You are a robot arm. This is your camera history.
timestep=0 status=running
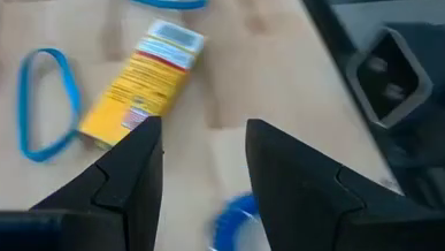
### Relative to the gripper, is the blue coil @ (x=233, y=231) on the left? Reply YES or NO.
NO.

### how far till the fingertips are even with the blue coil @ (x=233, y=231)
0.042 m.

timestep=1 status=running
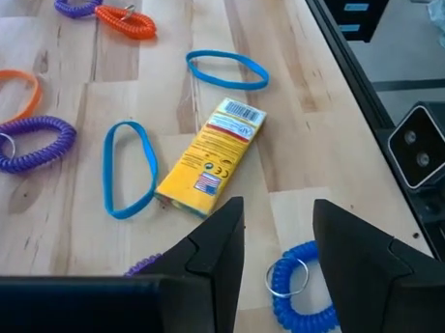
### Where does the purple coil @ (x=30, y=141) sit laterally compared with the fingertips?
Left by 0.165 m.

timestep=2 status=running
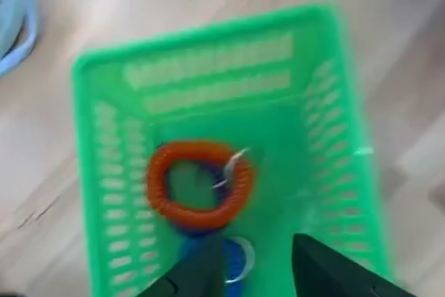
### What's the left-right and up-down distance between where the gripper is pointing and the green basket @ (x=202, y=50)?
Left by 0.020 m, up by 0.062 m.

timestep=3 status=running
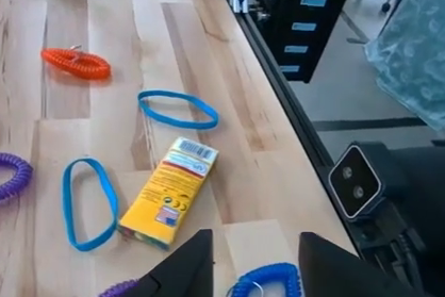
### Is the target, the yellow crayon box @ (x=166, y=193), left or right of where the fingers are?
Left.

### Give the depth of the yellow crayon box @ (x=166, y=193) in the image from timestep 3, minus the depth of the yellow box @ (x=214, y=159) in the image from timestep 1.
0.036 m.

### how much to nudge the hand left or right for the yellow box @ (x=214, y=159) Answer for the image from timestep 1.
Left by 0.034 m.

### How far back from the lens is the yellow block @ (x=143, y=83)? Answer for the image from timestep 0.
0.216 m.

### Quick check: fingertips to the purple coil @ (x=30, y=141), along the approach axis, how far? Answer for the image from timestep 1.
0.113 m.

